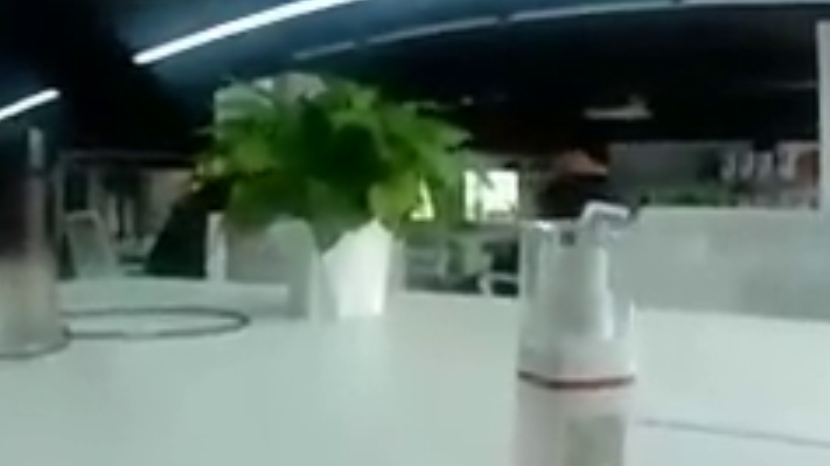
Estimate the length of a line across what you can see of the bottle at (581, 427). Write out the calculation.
True span ≈ 3.0 cm
Endpoints: (515, 425), (624, 429)
Apparent span = √((624 − 515)² + (429 − 425)²) = 109 px
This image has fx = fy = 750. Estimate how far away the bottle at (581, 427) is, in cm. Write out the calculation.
Distance from the camera = focal length × true span ÷ apparent span = 750 × 3.0 ÷ 109 = 20.6 cm
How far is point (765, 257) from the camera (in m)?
1.130
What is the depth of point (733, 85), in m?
5.491
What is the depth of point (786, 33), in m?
5.303
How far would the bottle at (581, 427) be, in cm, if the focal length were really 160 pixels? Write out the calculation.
Distance from the camera = focal length × true span ÷ apparent span = 160 × 3.0 ÷ 109 = 4.4 cm
